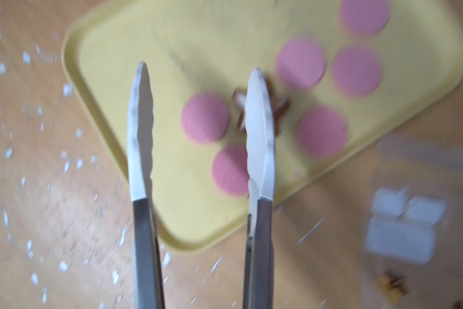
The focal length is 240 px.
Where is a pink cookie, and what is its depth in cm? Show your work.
Location: (206, 111)
Opposite edges: (181, 118), (229, 118)
Apparent size = 229 - 181 = 48 px
True size ≈ 4.3 cm
Depth = focal length · true size / apparent size = 240 · 4.3 / 48 = 21.5 cm
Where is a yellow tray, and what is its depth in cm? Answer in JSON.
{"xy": [206, 23], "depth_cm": 22.2}
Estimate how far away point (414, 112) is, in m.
0.209
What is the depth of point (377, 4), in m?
0.216
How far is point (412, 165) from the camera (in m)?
0.211
